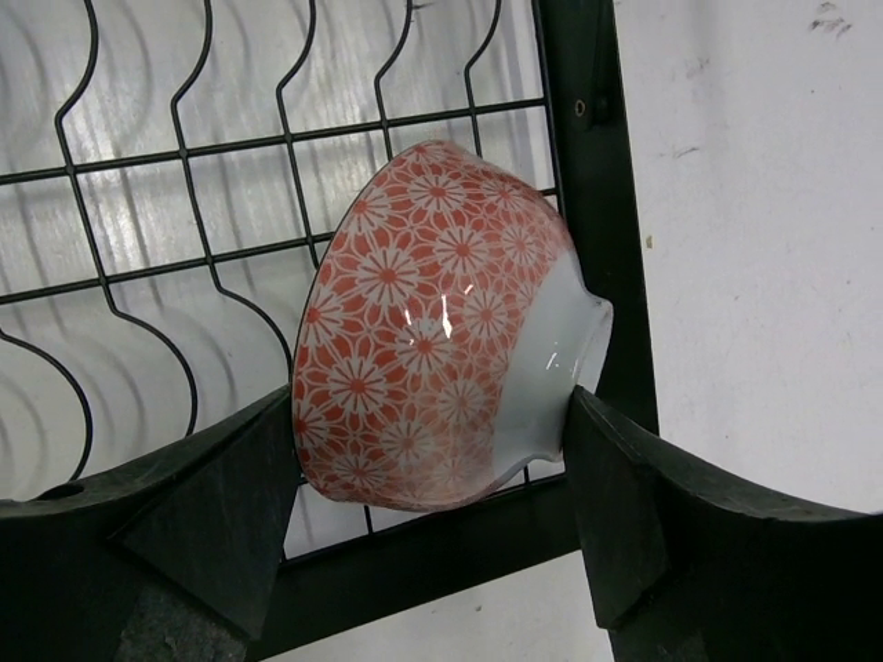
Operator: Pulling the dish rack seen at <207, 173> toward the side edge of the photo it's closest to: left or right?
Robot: left
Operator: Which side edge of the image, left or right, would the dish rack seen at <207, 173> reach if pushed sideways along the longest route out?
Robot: right
